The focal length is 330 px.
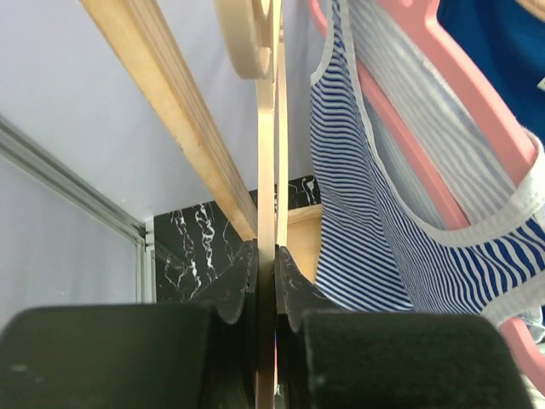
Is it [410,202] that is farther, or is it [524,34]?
[410,202]

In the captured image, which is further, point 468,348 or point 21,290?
point 21,290

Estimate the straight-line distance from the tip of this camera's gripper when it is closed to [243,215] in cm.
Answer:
16.8

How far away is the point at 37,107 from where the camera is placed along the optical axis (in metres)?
0.430

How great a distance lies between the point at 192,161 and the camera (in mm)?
234

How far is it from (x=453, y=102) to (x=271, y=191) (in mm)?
129

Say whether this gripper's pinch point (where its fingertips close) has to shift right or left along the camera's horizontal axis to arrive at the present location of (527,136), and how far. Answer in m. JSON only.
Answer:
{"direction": "right", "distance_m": 0.124}

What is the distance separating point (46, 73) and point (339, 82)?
34.6 cm

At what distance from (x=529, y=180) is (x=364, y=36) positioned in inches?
5.89

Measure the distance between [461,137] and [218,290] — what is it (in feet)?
0.574

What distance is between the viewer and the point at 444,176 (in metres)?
0.224

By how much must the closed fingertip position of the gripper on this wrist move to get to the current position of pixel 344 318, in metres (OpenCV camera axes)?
(0.010, -0.006, -0.110)

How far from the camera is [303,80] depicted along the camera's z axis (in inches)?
19.02

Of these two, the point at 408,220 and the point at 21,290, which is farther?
the point at 21,290

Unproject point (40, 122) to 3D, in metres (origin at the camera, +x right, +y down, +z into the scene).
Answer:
(-0.321, -0.117, 0.452)

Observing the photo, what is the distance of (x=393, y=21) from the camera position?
8.05 inches

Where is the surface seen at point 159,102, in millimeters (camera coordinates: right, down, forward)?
(-64, -59, 186)

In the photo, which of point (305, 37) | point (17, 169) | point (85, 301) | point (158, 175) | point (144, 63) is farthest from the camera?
point (158, 175)

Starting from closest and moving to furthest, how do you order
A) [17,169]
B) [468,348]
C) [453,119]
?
[468,348] → [453,119] → [17,169]

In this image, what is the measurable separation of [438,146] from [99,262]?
0.586 m

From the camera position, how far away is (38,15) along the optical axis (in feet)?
1.104

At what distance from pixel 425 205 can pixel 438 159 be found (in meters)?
0.045

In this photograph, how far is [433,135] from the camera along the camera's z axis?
21.6 centimetres

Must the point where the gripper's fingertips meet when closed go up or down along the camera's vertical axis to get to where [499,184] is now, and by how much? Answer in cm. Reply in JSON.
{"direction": "up", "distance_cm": 3.2}

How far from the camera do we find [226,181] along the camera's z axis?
267 millimetres

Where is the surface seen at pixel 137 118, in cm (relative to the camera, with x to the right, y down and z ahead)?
(-19.9, -13.0, 48.2)

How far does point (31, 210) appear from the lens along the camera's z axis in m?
0.472
